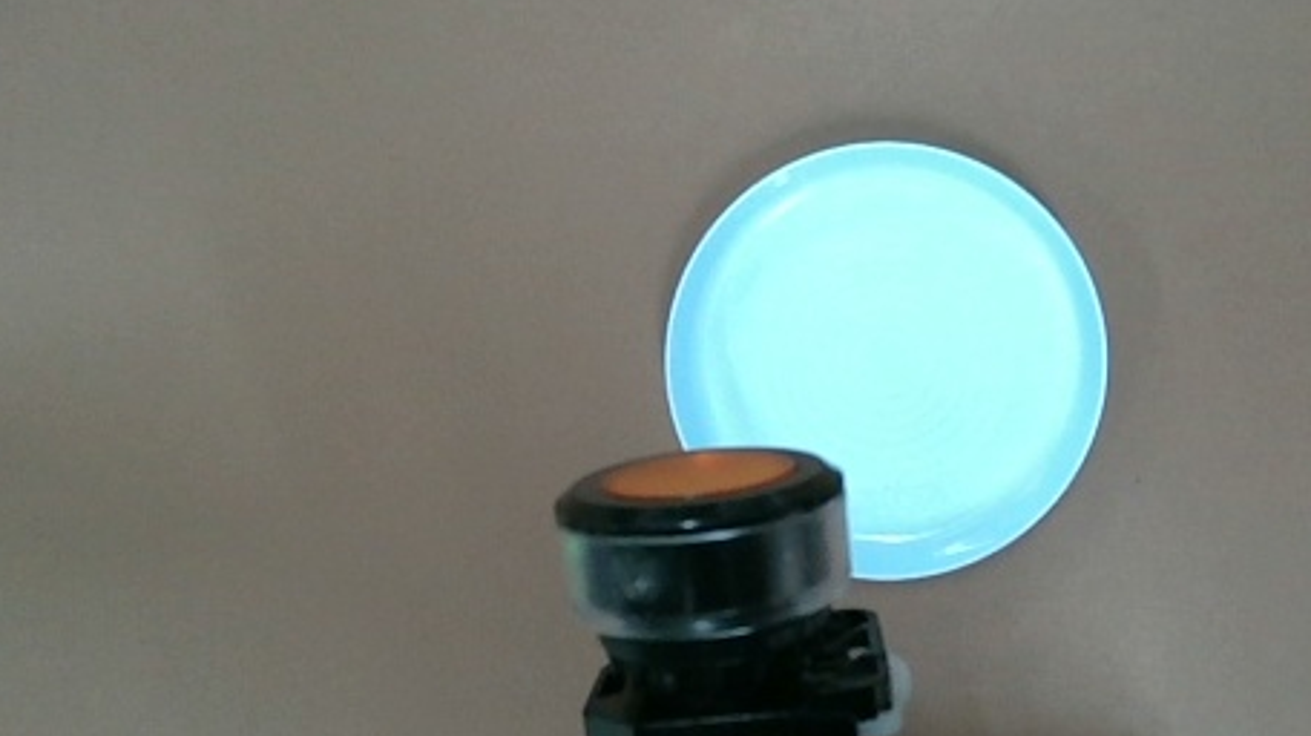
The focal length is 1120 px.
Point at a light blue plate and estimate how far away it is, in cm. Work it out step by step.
Pixel: (886, 311)
Opposite edges: (723, 217), (1070, 482)
Size in the image = √((1070 − 723)² + (482 − 217)²) = 437 px
Physical size ≈ 18.5 cm
Distance = focal length × physical size ÷ size in the image = 1120 × 18.5 ÷ 437 = 47.4 cm
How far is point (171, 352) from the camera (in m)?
0.51
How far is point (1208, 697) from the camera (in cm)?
50.9
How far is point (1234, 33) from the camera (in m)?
0.45
